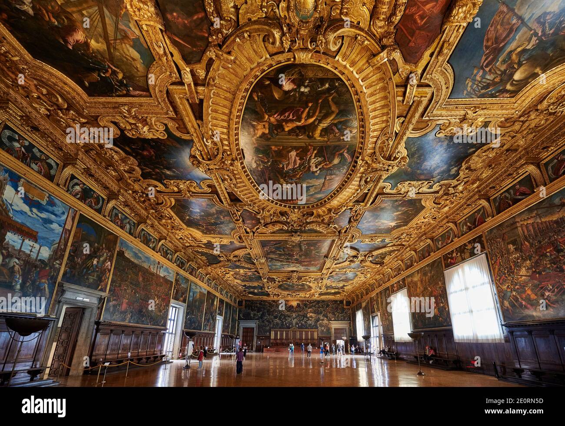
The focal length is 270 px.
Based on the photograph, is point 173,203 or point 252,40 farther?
point 173,203

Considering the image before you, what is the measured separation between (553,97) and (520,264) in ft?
18.5

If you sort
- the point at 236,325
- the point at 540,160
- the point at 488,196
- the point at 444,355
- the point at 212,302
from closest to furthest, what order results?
the point at 540,160 < the point at 488,196 < the point at 444,355 < the point at 212,302 < the point at 236,325

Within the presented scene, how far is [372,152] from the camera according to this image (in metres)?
9.33

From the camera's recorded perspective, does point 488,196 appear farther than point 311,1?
Yes

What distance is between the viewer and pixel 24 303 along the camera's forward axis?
301 inches

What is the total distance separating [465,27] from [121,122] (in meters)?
9.12

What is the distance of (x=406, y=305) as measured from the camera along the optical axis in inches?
786

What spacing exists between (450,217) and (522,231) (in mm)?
4079

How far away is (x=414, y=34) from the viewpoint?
233 inches

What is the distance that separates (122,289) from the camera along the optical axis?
41.5ft

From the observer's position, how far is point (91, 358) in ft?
35.9

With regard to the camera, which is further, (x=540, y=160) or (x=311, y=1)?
(x=540, y=160)

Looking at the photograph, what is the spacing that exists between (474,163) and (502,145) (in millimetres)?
976

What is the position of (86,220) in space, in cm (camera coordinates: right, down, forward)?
(-738, 28, 1030)

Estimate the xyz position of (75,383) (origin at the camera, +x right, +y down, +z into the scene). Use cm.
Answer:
(-651, 535, 861)

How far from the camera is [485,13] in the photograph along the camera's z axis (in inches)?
219

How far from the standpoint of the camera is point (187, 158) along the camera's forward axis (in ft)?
32.2

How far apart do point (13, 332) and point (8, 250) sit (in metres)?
2.27

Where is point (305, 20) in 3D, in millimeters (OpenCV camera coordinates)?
(478, -4032, 5738)

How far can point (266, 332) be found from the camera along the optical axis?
39.4 meters

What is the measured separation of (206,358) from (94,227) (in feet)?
49.9
